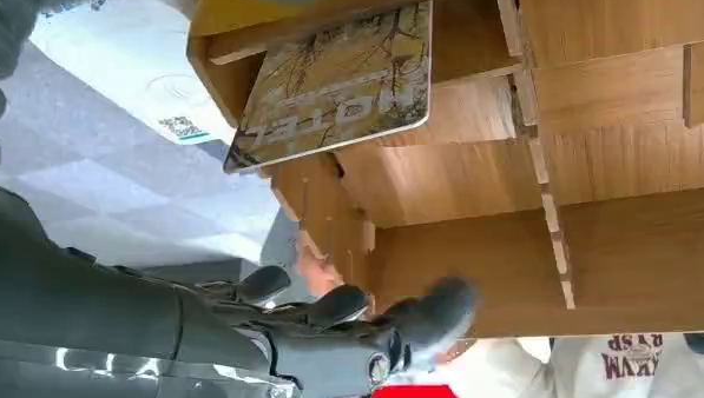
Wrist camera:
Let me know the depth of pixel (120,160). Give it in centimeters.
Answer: 215.4cm.
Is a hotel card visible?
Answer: Yes.
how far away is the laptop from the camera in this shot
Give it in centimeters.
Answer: No laptop in view.
